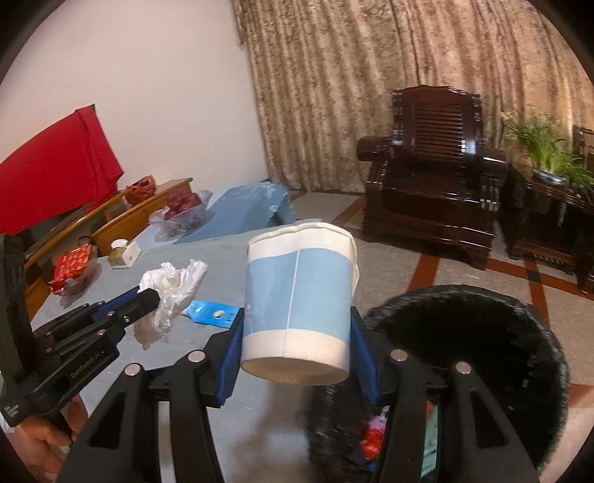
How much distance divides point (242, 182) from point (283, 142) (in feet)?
2.106

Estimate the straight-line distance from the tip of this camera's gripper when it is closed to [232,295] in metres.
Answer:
0.299

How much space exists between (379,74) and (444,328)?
1.951 meters

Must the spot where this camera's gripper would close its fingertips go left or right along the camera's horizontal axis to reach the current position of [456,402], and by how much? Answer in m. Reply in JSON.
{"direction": "right", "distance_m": 0.049}

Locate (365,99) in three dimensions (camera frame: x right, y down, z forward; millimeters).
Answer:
(594, -1338, 1594)

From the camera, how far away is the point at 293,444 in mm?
169

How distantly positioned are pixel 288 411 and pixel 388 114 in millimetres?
2017

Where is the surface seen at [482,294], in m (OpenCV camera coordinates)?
(0.269, 0.059, 0.247)

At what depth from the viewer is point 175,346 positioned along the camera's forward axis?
315 millimetres

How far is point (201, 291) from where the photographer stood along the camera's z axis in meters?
0.428

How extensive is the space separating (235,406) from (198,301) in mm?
216

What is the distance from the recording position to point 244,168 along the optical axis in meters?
2.323

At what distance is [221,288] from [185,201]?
471mm

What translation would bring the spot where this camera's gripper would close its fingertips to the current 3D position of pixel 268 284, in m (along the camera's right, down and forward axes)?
(-0.014, -0.022, -0.025)

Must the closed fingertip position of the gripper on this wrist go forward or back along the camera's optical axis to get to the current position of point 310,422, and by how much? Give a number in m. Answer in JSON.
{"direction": "forward", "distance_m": 0.049}

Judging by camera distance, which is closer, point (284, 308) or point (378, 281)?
point (284, 308)

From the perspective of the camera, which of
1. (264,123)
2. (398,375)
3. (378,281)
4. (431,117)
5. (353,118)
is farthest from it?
(264,123)

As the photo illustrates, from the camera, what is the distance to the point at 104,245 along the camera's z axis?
101.9 cm

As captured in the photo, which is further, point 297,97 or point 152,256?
point 297,97

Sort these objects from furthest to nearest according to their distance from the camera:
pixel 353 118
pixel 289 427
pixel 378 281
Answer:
pixel 353 118, pixel 378 281, pixel 289 427

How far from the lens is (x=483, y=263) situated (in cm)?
91.8

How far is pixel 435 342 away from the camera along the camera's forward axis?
0.951ft

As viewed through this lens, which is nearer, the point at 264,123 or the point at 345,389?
the point at 345,389

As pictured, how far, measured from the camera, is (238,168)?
226.5 cm

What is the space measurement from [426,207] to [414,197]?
85 millimetres

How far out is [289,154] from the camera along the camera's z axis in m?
2.348

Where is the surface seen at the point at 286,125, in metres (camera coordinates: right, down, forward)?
(-0.111, -1.365, 2.159)
